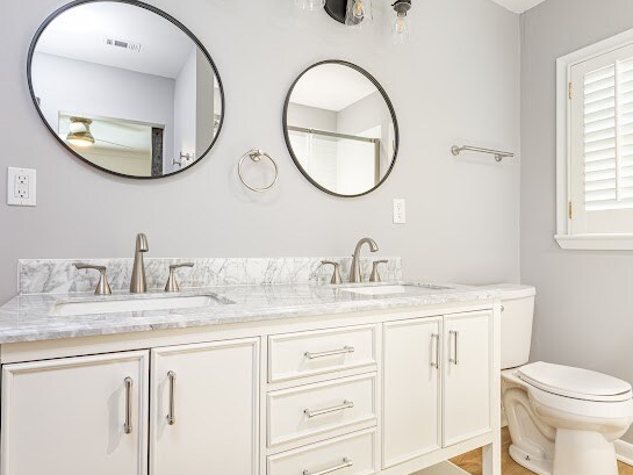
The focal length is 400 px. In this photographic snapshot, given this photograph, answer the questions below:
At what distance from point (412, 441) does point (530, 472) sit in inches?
38.0

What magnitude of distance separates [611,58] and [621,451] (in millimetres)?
1965

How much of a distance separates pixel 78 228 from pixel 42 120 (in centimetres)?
36

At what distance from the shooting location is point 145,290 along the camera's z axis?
1331 millimetres

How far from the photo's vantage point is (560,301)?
90.6 inches

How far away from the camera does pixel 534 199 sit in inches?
97.2

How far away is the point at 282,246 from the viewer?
172 centimetres

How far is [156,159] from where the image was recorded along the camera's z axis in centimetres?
146

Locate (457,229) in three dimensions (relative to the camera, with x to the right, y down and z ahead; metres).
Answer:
(0.79, -0.04, 2.27)

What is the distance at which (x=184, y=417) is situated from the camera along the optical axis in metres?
0.92

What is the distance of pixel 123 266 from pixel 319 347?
0.76m

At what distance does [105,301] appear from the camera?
3.93 feet

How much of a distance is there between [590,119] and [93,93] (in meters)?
2.36

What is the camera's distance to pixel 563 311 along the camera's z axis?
228 cm

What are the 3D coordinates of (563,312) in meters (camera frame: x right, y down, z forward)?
(1.41, 0.43, 2.28)

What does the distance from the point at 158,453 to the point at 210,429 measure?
4.9 inches

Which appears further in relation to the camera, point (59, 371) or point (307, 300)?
point (307, 300)

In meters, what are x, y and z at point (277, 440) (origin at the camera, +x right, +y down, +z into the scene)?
(-0.11, 0.54, 1.04)

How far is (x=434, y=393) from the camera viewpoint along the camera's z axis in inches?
52.7

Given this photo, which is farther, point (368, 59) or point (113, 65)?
point (368, 59)

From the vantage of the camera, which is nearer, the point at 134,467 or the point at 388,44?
the point at 134,467

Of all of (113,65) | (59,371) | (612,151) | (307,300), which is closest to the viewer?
(59,371)

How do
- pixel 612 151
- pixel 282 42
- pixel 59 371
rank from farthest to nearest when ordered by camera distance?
pixel 612 151 > pixel 282 42 > pixel 59 371
